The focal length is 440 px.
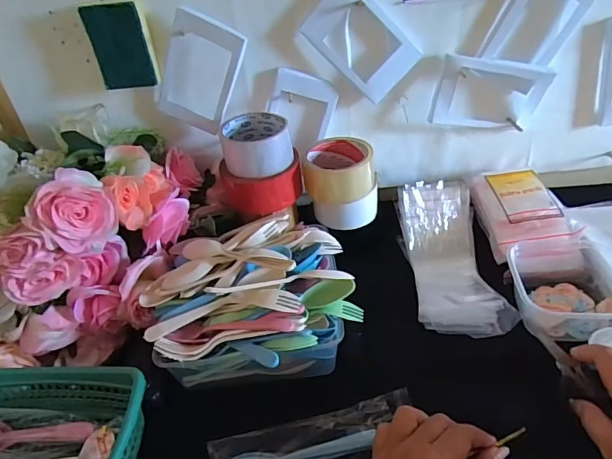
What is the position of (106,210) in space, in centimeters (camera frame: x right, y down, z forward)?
(-20.8, -2.0, 46.5)

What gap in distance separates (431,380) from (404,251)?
178 mm

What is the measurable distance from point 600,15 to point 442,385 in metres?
0.500

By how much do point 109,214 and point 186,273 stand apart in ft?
0.336

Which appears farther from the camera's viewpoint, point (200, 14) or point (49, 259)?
point (200, 14)

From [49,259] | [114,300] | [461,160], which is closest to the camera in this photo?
[49,259]

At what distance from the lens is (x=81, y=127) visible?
22.61 inches

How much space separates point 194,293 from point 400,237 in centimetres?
30.0

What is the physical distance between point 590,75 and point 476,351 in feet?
1.333

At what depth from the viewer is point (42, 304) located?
18.91 inches

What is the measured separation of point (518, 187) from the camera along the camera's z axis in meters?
0.606

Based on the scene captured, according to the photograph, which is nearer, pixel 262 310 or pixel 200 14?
pixel 262 310

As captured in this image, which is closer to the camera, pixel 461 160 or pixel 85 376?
pixel 85 376

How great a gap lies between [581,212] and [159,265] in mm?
562

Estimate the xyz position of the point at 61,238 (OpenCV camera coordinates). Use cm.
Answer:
(-24.4, 1.0, 44.4)

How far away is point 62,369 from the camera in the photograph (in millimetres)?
492

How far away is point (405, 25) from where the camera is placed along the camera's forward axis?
56.6cm

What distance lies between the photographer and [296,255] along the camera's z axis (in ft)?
1.673

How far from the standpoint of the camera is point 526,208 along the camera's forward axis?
582mm

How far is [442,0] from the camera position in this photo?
1.838ft

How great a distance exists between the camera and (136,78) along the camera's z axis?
0.567 metres

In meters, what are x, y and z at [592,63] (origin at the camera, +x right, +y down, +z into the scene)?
(0.383, -0.222, 0.589)

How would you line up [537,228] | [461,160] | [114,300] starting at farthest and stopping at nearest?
1. [461,160]
2. [537,228]
3. [114,300]
